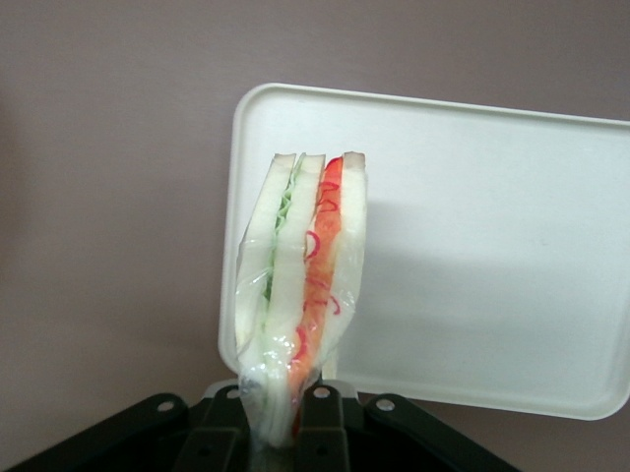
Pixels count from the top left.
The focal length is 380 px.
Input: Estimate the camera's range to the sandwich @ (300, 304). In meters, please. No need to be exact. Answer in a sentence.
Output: Relative to the camera, the sandwich @ (300, 304) sits at a depth of 0.14m.
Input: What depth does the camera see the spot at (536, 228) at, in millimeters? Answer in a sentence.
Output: The spot at (536, 228) lies at roughly 334mm from the camera.
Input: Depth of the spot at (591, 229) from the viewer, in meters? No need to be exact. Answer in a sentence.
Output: The spot at (591, 229) sits 0.33m from the camera.
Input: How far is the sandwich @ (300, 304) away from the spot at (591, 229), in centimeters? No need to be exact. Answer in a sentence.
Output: Going straight from the sandwich @ (300, 304) to the spot at (591, 229) covers 31cm.
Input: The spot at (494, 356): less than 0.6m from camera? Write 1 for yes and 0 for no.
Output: 1
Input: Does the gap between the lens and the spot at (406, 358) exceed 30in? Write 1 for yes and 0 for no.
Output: 0
